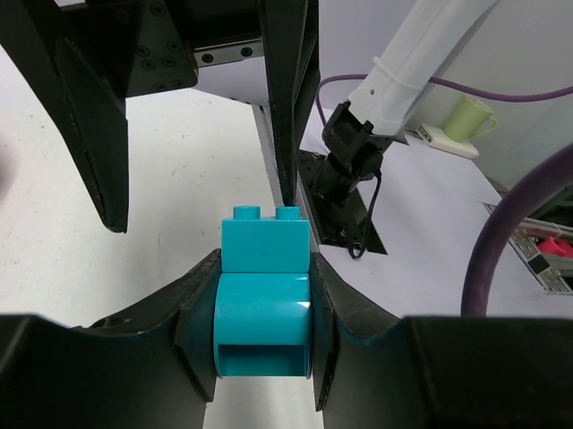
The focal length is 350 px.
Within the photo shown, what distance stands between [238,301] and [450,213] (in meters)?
0.698

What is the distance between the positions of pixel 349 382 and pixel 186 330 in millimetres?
44

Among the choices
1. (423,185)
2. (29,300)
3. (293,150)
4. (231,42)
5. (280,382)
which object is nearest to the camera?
(293,150)

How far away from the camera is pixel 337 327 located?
72 millimetres

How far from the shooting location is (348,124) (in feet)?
1.494

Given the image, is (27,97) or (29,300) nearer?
(29,300)

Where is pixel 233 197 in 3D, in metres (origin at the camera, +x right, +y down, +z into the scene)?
(-0.063, -0.027, 0.480)

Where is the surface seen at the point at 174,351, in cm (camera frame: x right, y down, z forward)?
(-2.3, 2.9, 7.7)

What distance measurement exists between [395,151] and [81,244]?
0.674 metres

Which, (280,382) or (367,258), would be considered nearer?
(280,382)

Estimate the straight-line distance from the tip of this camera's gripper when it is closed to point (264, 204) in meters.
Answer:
0.350

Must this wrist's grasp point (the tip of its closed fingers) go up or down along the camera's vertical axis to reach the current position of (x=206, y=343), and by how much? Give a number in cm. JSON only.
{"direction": "down", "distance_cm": 2.2}

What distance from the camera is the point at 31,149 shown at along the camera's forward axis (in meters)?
0.397

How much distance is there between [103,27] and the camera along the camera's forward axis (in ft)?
0.491

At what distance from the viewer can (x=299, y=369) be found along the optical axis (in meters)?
0.120

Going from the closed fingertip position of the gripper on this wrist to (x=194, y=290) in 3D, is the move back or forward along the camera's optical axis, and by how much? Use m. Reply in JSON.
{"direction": "back", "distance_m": 0.051}

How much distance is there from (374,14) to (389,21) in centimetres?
3.5

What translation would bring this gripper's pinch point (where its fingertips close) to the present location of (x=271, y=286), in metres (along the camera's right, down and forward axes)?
(0.003, 0.007, -0.029)

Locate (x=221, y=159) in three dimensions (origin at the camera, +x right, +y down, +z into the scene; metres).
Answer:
(-0.087, -0.088, 0.526)

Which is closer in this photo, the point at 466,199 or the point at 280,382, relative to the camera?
the point at 280,382

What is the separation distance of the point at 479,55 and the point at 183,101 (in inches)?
26.88

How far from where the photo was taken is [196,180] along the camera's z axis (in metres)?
0.473

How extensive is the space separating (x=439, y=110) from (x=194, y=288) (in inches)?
39.21

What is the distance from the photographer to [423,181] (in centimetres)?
75.6

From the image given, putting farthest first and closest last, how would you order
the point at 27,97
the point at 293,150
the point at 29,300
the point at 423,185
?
the point at 423,185
the point at 27,97
the point at 29,300
the point at 293,150

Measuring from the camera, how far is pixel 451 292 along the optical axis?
0.534 m

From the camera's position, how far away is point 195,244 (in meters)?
0.402
